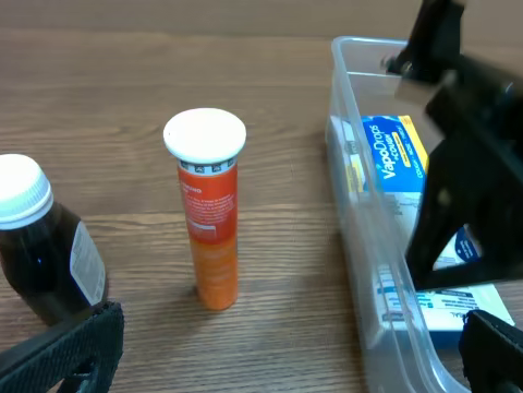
How much lateral travel brings the tool tip in line with the white cap at pixel (4,185) in mm? 121 mm to the left to line up with the white cap at pixel (4,185).
What is the projected distance from the fingertips to the white cap at pixel (4,185) along the approach direction in mm? 65 mm along the approach axis.
Is the white cap at pixel (4,185) higher or lower than the gripper's aim point in the wrist camera, and by what distance in mm? Looks like 11 mm up.
